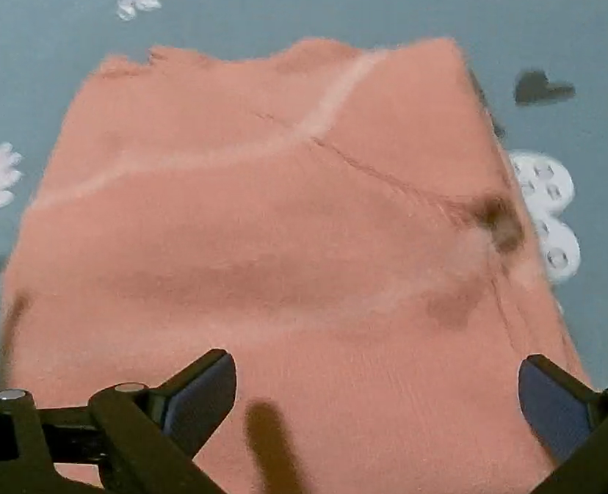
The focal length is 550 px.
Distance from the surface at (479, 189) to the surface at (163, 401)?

5.8 inches

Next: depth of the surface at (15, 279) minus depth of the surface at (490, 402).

2.1 inches

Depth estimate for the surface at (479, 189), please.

8.0 inches

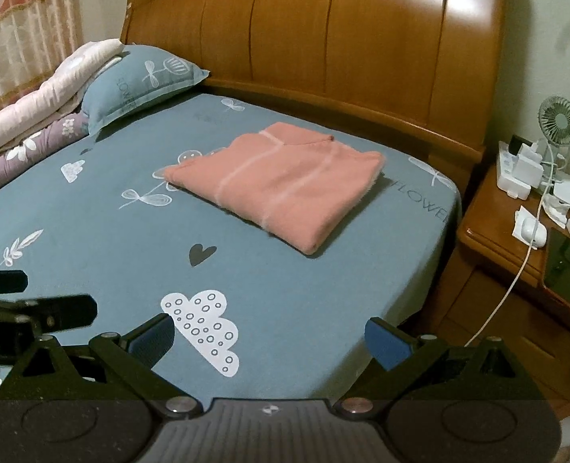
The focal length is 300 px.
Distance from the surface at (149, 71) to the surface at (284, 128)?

23.4 inches

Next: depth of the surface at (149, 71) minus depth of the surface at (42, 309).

27.3 inches

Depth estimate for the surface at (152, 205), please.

19.1 inches

